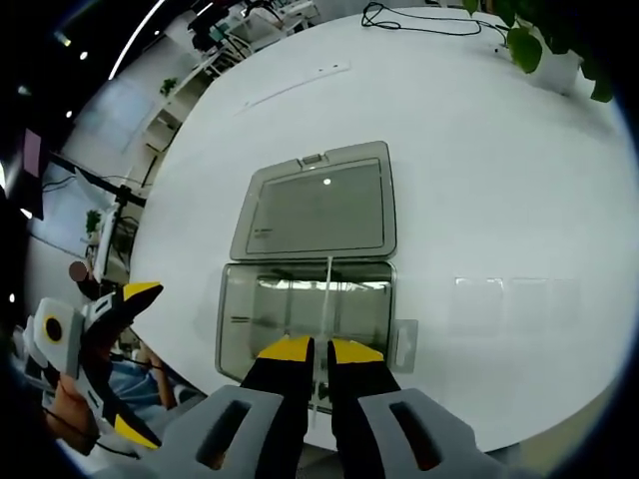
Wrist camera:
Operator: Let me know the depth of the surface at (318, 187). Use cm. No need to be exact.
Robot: about 21 centimeters
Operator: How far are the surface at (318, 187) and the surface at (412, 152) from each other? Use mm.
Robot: about 111 millimeters
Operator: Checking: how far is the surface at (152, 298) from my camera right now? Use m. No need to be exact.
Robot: about 0.15 meters
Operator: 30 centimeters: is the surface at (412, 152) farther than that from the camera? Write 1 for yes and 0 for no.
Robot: 0
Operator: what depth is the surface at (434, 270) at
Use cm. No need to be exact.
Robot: about 16 centimeters
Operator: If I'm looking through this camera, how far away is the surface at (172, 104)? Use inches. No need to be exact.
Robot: about 92 inches
